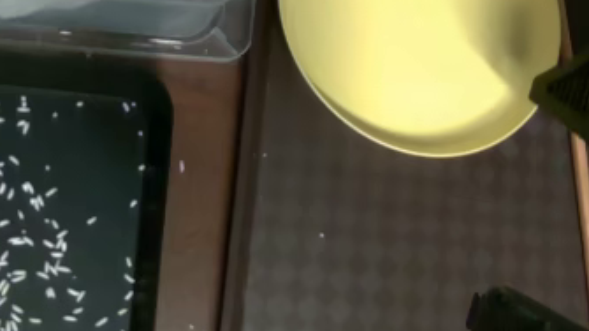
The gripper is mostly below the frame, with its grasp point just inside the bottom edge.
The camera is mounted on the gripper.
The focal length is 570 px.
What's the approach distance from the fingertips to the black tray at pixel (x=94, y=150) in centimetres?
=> 20.3 cm
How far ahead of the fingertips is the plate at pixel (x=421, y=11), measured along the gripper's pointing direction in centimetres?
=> 28.6 cm
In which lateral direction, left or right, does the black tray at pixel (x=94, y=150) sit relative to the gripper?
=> Left
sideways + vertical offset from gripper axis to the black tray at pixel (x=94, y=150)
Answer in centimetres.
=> 6.7 cm left and 8.1 cm down
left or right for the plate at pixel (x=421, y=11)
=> Right
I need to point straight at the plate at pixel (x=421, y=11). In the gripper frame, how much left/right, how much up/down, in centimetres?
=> 13.0 cm right and 2.6 cm down
